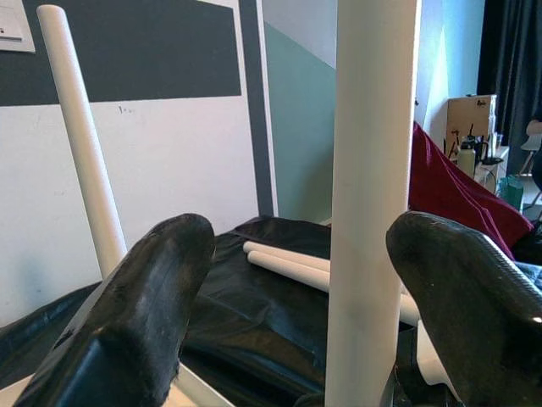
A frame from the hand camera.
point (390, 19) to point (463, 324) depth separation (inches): 1
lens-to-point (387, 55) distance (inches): 4
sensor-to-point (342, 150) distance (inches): 4
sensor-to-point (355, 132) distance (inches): 4
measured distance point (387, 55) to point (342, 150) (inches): 1
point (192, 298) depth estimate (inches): 3
